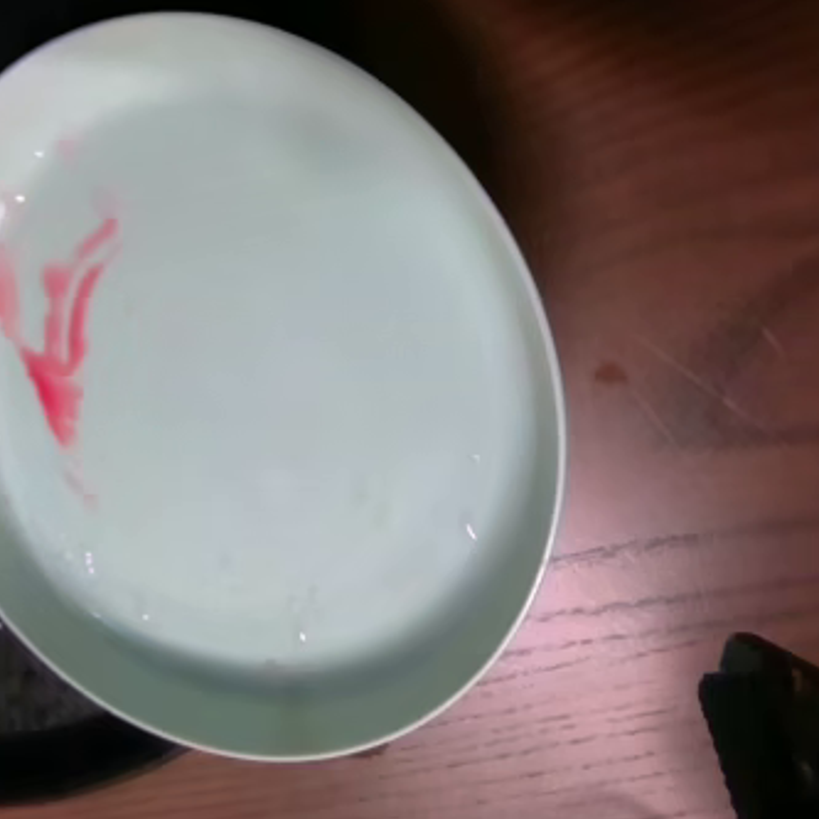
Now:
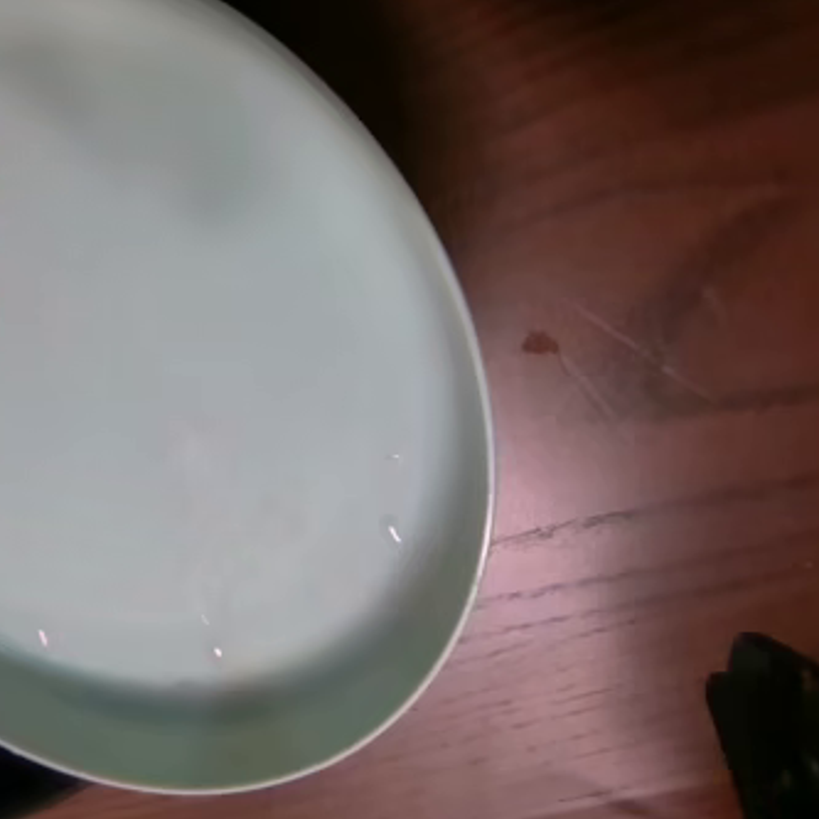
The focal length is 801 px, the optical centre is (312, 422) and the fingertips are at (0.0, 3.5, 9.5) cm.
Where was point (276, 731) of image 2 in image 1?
[344, 711]
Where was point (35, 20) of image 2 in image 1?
[205, 76]
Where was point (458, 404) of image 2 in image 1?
[534, 408]
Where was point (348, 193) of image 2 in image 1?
[449, 226]
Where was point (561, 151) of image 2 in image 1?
[636, 202]
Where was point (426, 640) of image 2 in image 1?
[486, 633]
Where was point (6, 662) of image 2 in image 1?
[113, 636]
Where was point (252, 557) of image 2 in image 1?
[338, 548]
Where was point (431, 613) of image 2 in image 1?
[493, 608]
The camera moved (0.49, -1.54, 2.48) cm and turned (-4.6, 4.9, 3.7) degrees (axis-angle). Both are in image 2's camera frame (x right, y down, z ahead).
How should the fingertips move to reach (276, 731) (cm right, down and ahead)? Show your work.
In image 1: (344, 711)
Lens distortion: small
With the camera's turn undone = (344, 711) rotated by (4.6, -4.9, -3.7) degrees = (292, 640)
Shift in y = 640 - 731 = -91 px
Pixels from centre = 640 - 422 = 218 px
Depth = (focal length · move down - pixels from centre · move ahead) / shift = (801 · (-1.54) - 218 · 2.48) / (-91) = (-1233.54 - 540.64) / (-91) = -1774.18 / (-91) = 19.5 cm
Right of the camera = (x - centre x) · depth / focal length = (276 - 312) · 19.5 / 801 = -0.9 cm
Down from the camera = (y - centre y) · depth / focal length = (731 - 422) · 19.5 / 801 = 7.5 cm
From the fingertips = (right, down, depth) - fingertips = (-0.9, 7.5, 19.5) - (0.0, 3.5, 9.5) = (-0.9, 4.0, 10.0) cm
Between the fingers? no
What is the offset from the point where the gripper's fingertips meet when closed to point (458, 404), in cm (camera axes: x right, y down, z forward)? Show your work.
In image 1: (534, 408)
Lens distortion: small
With the camera's turn undone = (534, 408) rotated by (4.6, -4.9, -3.7) degrees = (459, 332)
Shift in y = 332 - 404 = -72 px
Pixels from centre = 332 - 422 = -90 px
Depth = (focal length · move down - pixels from centre · move ahead) / shift = (801 · (-1.54) - (-90) · 2.48) / (-72) = (-1233.54 - (-223.2)) / (-72) = -1010.34 / (-72) = 14.0 cm
Right of the camera = (x - centre x) · depth / focal length = (458 - 312) · 14.0 / 801 = 2.6 cm
Down from the camera = (y - centre y) · depth / focal length = (404 - 422) · 14.0 / 801 = -0.3 cm
From the fingertips = (right, down, depth) - fingertips = (2.6, -0.3, 14.0) - (0.0, 3.5, 9.5) = (2.6, -3.8, 4.5) cm
Between the fingers? no
